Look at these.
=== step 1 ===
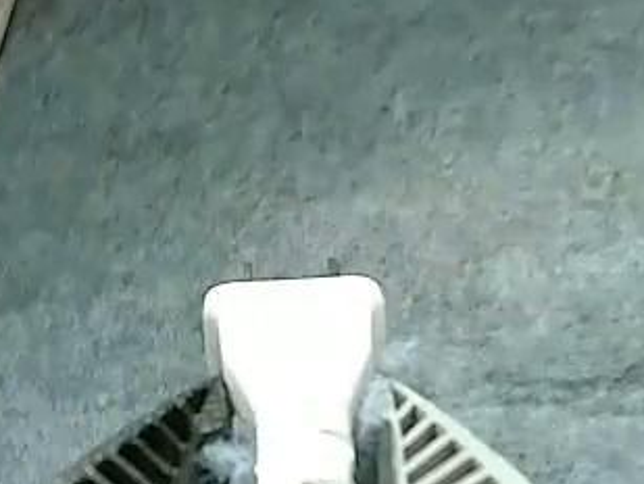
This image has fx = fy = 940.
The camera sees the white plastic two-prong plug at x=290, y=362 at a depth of 12.3 cm.
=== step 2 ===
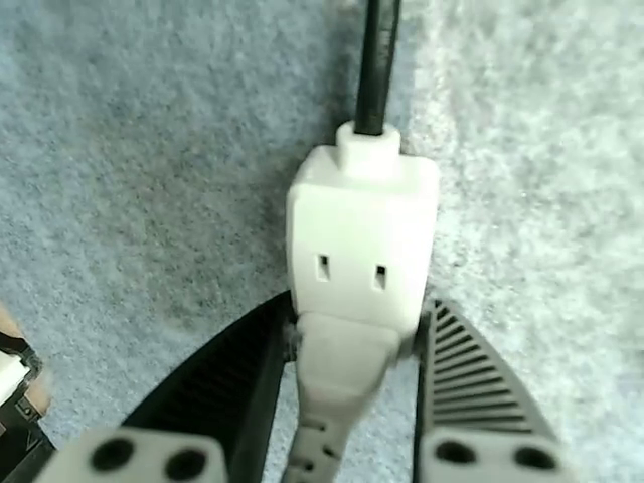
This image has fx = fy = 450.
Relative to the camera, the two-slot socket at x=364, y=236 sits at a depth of 10.0 cm.
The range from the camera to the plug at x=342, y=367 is 10.8 cm.
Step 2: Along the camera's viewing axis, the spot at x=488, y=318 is 13.0 cm out.
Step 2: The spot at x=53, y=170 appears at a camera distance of 16.4 cm.
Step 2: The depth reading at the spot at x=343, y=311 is 11.1 cm.
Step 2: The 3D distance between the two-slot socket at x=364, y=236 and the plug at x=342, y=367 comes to 3.2 cm.
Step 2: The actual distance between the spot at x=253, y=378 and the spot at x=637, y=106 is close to 9.6 cm.
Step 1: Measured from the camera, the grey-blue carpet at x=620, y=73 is 22.3 cm away.
